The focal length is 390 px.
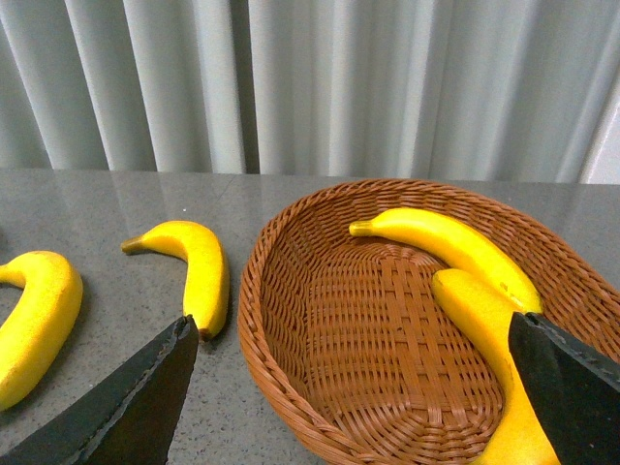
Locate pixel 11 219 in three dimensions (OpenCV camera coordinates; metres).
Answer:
(-0.383, -0.023, 0.488)

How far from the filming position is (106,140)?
2.036 ft

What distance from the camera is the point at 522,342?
9.5cm

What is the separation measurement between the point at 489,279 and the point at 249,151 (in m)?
0.44

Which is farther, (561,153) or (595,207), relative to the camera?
(561,153)

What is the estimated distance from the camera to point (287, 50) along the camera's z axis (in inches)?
21.92

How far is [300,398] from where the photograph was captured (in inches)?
7.46

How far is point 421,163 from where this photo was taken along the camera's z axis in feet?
2.09

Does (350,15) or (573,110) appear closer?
(350,15)

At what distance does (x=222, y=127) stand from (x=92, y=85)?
0.20 meters

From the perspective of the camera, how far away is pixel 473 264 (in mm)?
333

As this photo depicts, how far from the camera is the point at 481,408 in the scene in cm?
24.7

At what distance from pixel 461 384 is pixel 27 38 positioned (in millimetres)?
704

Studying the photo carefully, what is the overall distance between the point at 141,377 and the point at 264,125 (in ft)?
1.85

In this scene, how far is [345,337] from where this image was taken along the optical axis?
0.978 feet

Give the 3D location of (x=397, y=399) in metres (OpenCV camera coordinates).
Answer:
(0.057, 0.106, 0.251)

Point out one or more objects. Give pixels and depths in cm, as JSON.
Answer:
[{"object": "wicker basket", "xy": [251, 301], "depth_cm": 25.8}]

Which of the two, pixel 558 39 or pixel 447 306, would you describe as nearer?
pixel 447 306
